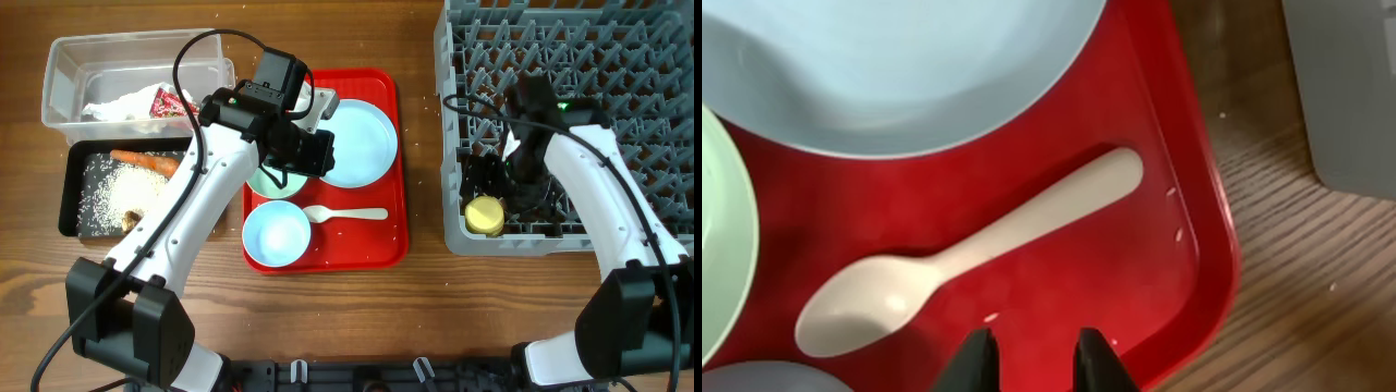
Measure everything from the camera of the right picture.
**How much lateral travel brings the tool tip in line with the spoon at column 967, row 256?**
Left 1.2in.

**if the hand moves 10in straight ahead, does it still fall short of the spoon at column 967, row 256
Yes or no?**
No.

